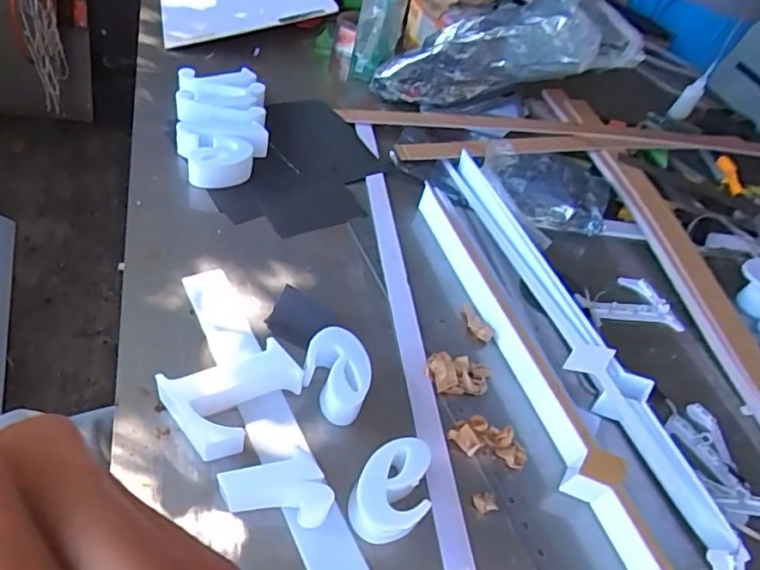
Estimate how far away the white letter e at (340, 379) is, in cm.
58.9
